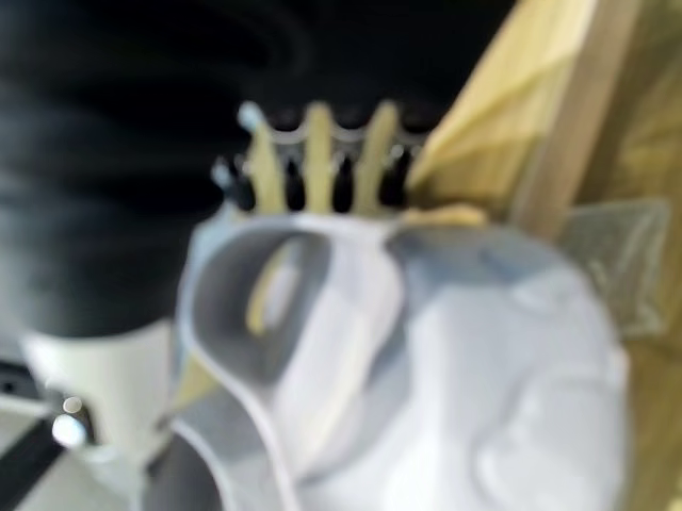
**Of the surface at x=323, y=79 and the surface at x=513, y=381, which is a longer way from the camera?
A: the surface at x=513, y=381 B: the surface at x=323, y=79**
A

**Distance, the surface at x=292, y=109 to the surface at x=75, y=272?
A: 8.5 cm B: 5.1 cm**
B

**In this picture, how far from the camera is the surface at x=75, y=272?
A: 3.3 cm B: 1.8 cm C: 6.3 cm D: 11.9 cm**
C

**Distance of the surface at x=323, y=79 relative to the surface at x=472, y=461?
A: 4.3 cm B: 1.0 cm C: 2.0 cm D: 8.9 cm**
D

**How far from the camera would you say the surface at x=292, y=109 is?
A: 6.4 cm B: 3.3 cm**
A

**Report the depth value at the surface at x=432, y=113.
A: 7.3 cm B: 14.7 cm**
A

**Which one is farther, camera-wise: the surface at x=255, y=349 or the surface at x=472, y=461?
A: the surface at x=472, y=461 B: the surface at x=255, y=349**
B

